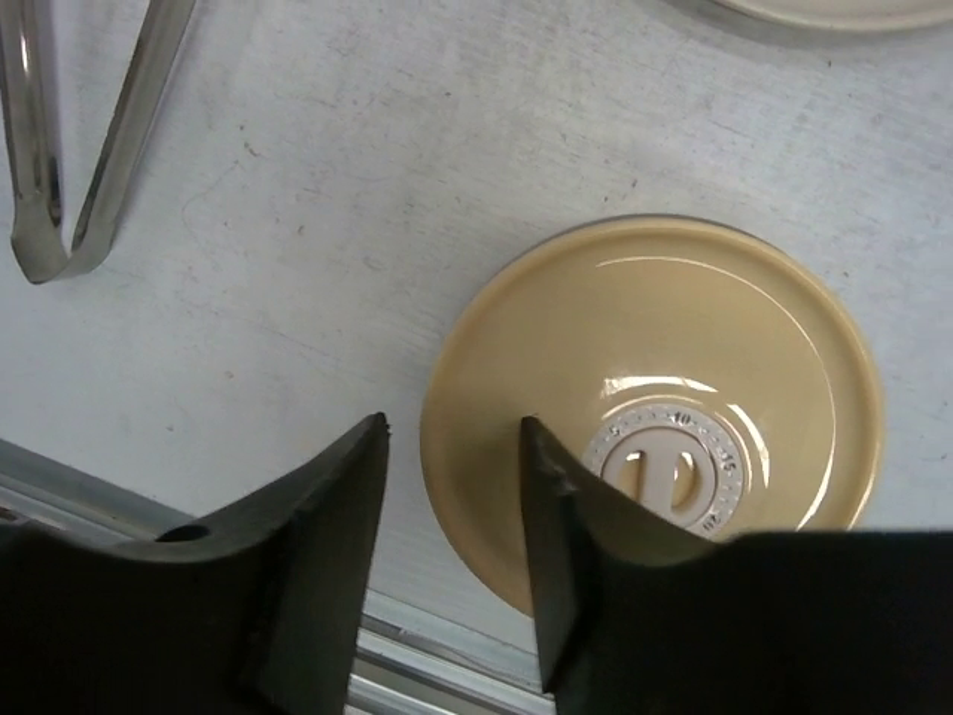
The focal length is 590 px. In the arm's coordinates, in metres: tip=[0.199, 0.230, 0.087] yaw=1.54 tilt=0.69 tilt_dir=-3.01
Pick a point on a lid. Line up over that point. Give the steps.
Lid: pixel (682, 356)
Going straight down, the gripper lands at: (454, 427)
Error right in the picture ≈ 0.056 m
Error up in the picture ≈ 0.021 m
Picture right, in the arm's axes = (cos(yaw), sin(yaw)) = (cos(1.54), sin(1.54)) = (0.031, 1.000)
Picture up, in the arm's axes = (-sin(yaw), cos(yaw)) = (-1.000, 0.031)
Move = error right · picture right + error up · picture up = 0.056 · (0.031, 1.000) + 0.021 · (-1.000, 0.031) = (-0.019, 0.057) m
Target = tip + move = (0.199, 0.230) + (-0.019, 0.057) = (0.180, 0.287) m
Length of the move = √((-0.019)² + 0.057²) = 0.060 m
Lined up before moving (within 0.02 m)? 0.060 ≥ 0.02, so no
